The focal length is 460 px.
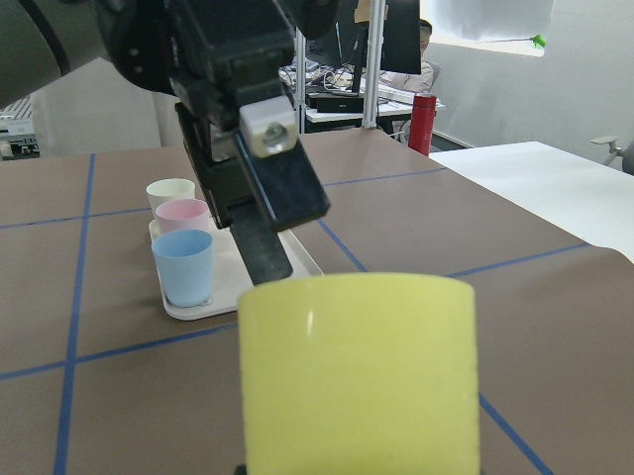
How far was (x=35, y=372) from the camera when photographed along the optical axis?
1.649ft

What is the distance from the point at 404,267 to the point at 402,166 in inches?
18.38

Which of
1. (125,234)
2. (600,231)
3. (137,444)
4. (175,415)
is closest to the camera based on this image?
(137,444)

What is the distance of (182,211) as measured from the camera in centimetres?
70.1

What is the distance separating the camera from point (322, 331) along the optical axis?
125 mm

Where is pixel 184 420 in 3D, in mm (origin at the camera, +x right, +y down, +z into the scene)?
(-131, 181, 449)

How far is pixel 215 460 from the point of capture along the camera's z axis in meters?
0.410

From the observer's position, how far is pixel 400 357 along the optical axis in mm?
126

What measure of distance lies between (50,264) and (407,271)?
54.3 centimetres

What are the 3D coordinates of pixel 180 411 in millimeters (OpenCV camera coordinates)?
(-137, 175, 457)

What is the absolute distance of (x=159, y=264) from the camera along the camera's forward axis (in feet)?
1.879

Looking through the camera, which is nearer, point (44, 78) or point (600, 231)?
point (44, 78)

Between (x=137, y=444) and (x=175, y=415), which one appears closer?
(x=137, y=444)

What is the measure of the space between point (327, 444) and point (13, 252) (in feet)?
2.545

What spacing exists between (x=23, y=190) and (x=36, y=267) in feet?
1.159

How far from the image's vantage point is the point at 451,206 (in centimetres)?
91.1

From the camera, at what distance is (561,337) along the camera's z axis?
563 millimetres

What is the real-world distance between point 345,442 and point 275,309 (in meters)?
0.041

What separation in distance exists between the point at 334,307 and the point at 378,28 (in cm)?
128.6

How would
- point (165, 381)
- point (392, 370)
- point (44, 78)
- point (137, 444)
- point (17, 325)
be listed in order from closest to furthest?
point (392, 370) < point (44, 78) < point (137, 444) < point (165, 381) < point (17, 325)

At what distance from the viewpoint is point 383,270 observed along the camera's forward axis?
0.692m

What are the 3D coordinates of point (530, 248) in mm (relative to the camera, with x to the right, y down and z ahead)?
(352, 21, 760)

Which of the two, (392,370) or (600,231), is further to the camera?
(600,231)
